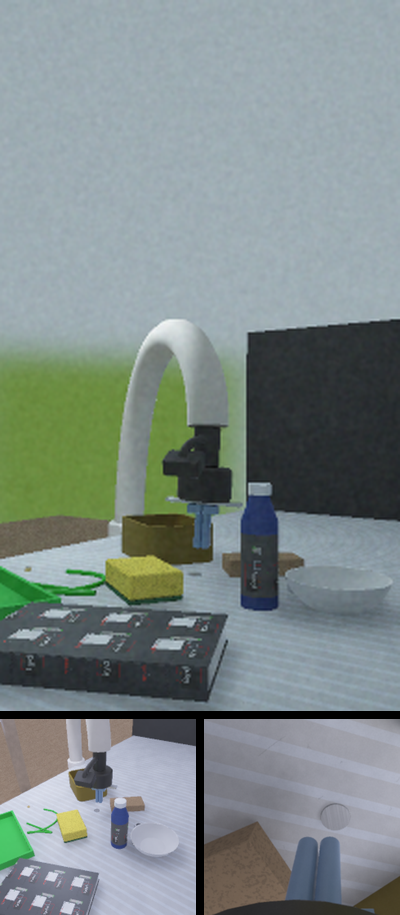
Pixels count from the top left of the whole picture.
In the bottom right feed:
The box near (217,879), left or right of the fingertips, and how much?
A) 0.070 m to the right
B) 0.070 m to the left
B
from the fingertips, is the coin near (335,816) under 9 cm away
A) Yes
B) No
A
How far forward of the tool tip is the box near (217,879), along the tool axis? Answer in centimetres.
1.4 cm
